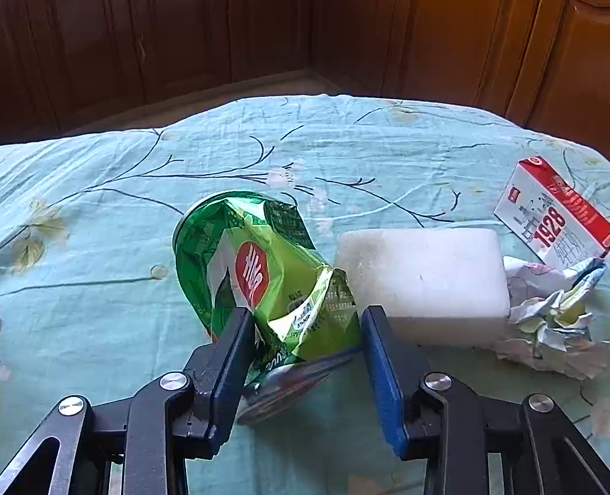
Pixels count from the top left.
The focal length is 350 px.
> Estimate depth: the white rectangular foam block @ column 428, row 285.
14.1 centimeters
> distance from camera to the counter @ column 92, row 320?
15.8 centimeters
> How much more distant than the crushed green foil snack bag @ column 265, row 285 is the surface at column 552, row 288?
3.1 centimeters
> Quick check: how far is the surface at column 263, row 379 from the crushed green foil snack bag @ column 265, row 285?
2.9 centimeters
